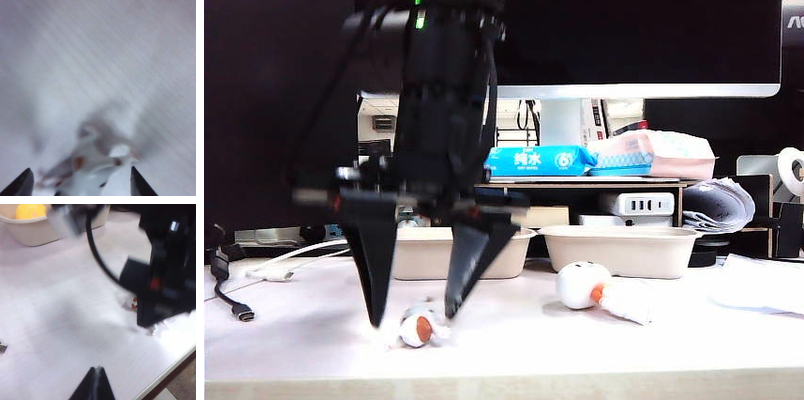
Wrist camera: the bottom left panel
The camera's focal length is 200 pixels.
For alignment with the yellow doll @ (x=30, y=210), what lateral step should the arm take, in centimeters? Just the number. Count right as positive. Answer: -11.9
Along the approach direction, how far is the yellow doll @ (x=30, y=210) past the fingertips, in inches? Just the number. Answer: 10.0
